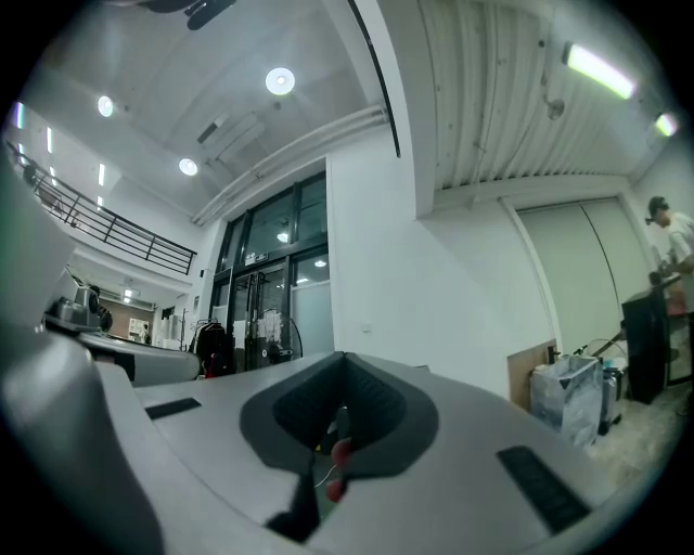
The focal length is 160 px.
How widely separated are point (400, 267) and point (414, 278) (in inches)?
7.51

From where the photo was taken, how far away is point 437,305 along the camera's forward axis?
1439mm

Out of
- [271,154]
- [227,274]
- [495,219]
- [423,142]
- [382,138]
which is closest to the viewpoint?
[423,142]

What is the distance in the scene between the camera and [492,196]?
4.685ft

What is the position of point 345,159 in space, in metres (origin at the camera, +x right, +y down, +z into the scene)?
(-0.040, -2.081, 2.639)

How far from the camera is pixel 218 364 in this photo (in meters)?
2.288

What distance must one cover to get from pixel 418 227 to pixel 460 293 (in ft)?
2.803

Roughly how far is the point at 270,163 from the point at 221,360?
4253mm

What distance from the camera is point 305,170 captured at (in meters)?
3.216

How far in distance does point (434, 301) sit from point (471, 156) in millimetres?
1549

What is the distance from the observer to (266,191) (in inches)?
140.89

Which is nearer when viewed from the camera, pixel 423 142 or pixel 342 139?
pixel 423 142

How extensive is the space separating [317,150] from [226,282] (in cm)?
380.7

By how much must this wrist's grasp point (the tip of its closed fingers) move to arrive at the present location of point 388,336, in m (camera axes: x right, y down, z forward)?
(0.415, 0.574, 1.426)

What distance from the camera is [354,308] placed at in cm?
176.3

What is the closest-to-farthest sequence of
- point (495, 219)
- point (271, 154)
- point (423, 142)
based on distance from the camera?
point (423, 142) → point (495, 219) → point (271, 154)

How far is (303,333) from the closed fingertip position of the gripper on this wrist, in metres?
2.427

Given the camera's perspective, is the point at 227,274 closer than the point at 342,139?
No

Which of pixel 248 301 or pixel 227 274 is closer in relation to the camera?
pixel 248 301

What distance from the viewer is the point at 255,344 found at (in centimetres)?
254.5

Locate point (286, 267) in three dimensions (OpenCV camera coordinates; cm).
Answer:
(-103.8, -10.7, 269.0)

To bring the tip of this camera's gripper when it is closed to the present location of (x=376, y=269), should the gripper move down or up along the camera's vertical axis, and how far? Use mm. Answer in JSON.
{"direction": "up", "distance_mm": 98}

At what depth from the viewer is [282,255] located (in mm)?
2802

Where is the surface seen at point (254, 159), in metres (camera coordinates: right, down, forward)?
(-2.325, -2.836, 3.261)

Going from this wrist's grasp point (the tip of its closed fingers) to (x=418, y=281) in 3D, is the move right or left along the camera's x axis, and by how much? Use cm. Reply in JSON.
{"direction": "right", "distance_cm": 72.3}

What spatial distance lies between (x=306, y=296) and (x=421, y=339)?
172.8cm

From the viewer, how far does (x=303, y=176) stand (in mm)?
3338
